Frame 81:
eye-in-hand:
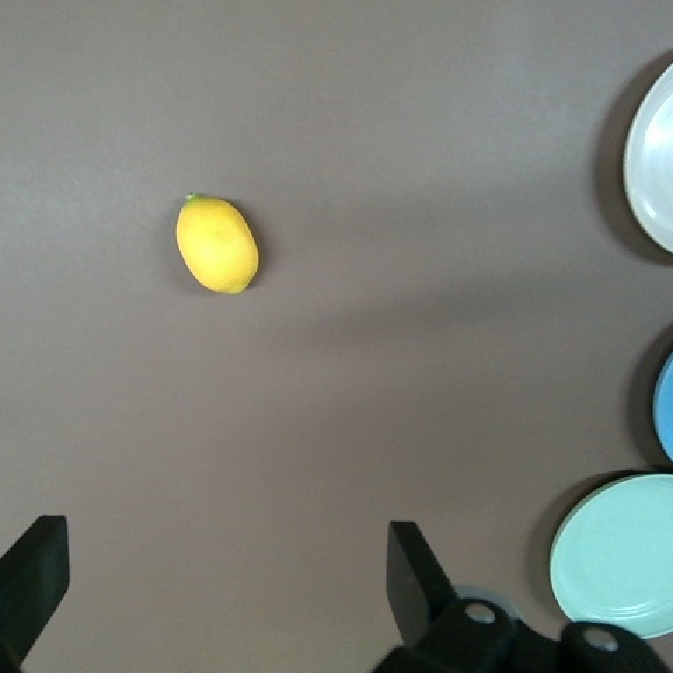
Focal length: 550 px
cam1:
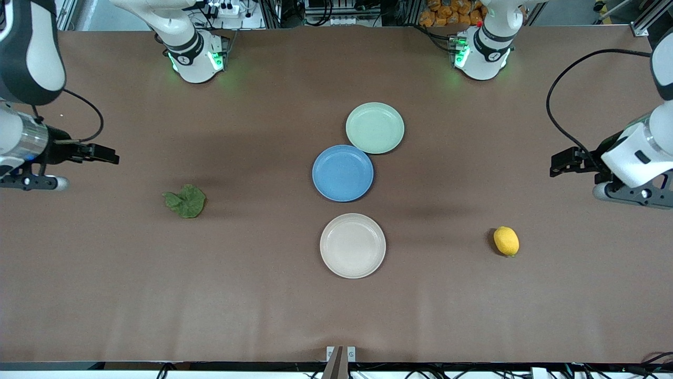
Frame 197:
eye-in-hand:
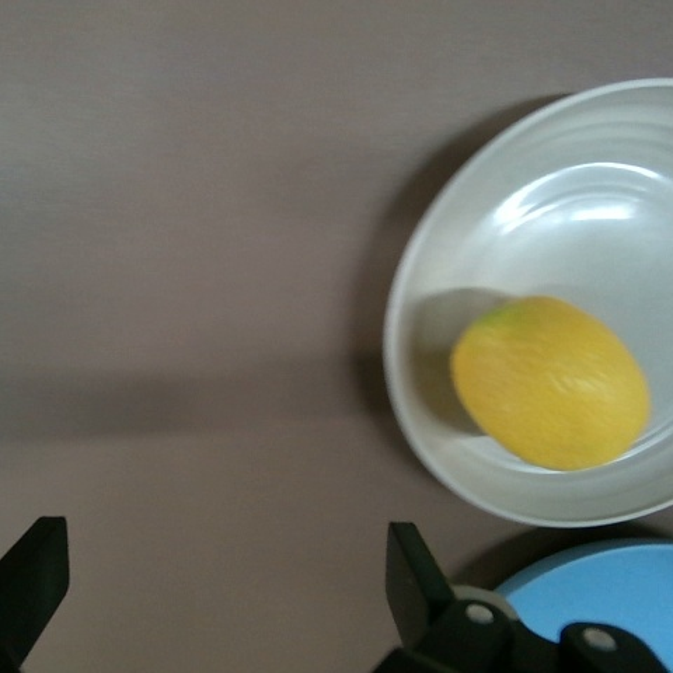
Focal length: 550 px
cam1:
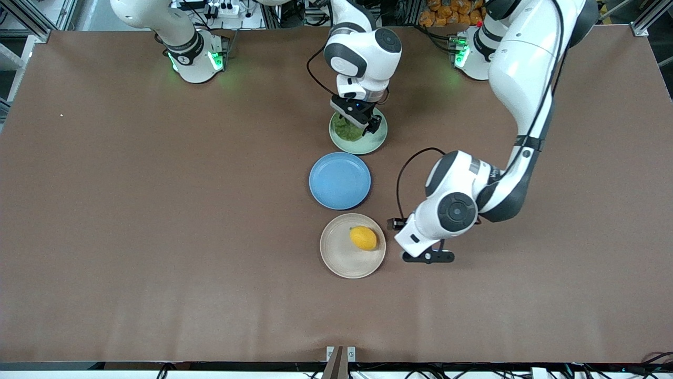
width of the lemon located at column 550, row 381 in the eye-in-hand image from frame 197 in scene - 7.8 centimetres
